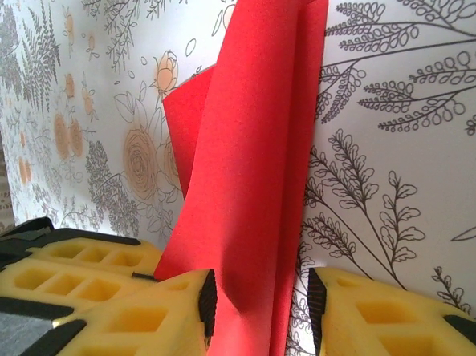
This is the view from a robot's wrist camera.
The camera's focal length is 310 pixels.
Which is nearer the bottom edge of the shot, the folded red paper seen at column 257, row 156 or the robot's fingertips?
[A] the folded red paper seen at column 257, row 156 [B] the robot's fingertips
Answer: [B]
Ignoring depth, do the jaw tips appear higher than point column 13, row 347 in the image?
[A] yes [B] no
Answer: [A]
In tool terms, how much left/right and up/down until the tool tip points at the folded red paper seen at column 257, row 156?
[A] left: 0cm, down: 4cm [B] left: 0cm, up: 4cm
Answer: [B]
